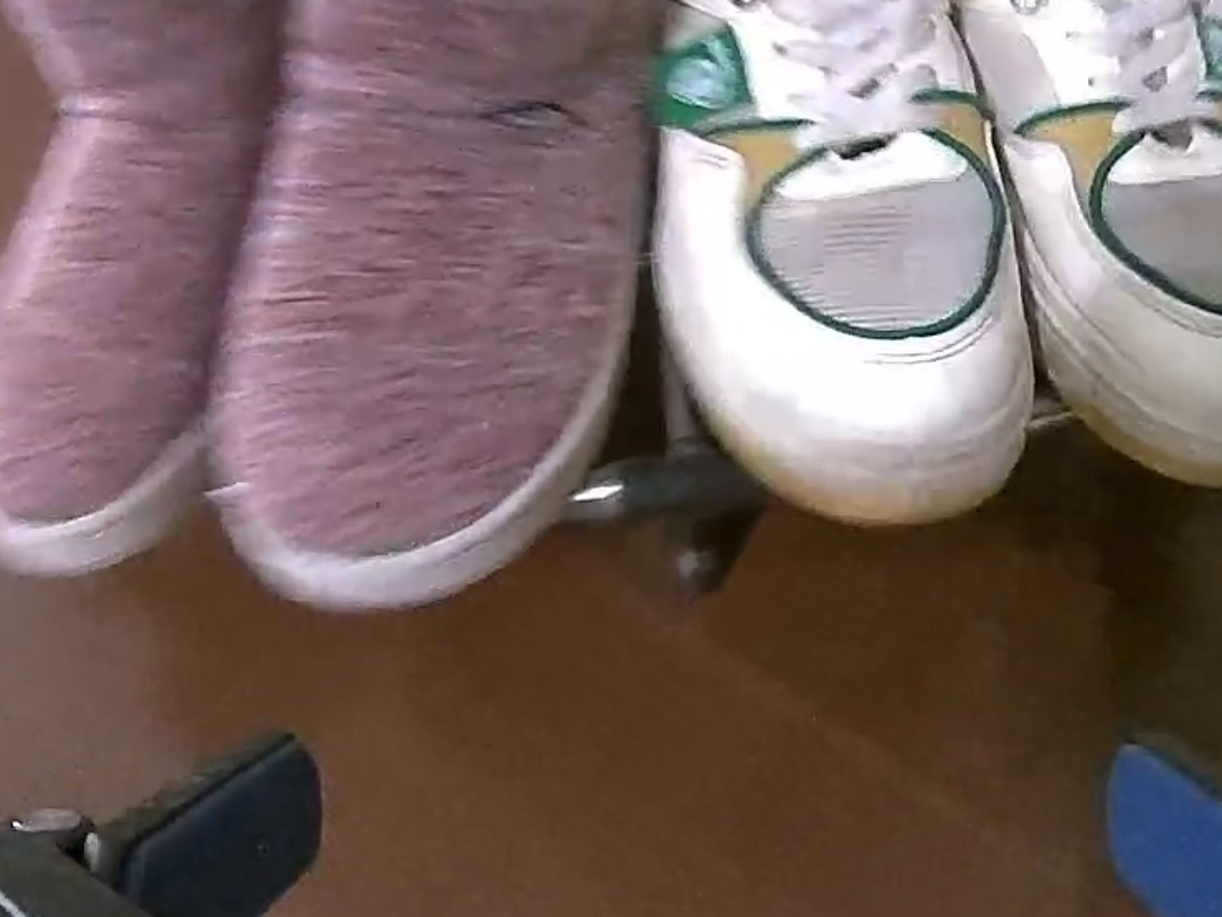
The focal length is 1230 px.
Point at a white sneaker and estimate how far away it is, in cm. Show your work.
Location: (833, 261)
Edges: (655, 248), (1003, 194)
Size in the image = √((1003 − 655)² + (248 − 194)²) = 352 px
Physical size ≈ 9.8 cm
Depth = focal length × physical size / size in the image = 1230 × 9.8 / 352 = 34.2 cm
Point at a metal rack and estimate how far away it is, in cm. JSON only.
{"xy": [686, 486], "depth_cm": 36.6}
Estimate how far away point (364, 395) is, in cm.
31.9
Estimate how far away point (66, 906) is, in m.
0.079
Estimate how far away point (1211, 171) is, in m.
0.322
